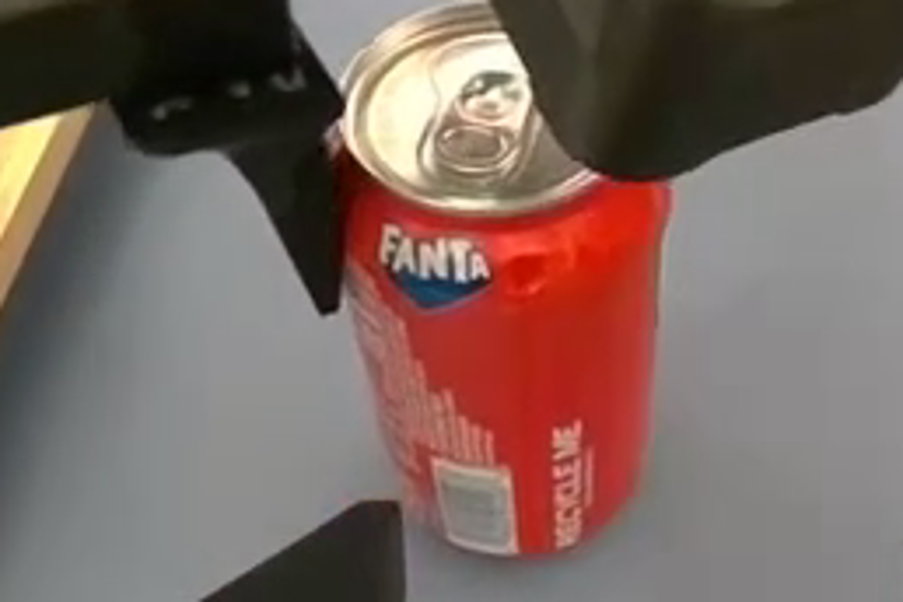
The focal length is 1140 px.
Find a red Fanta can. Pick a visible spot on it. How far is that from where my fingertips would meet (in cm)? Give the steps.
Where the fingertips would meet: at (658, 551), depth ≈ 11.0 cm
Red Fanta can: at (516, 379), depth ≈ 20.3 cm
Ahead = object depth - fingertip depth = 20.3 - 11.0 = 9.3 cm
Right of the fingertips ≈ -1.7 cm
Down from the fingertips ≈ -1.4 cm
Distance = √(ahead² + right² + down²) = √(9.3² + (-1.7)² + (-1.4)²) = 9.6 cm
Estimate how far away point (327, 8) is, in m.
0.398
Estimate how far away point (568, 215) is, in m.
0.178
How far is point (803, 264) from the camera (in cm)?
32.8
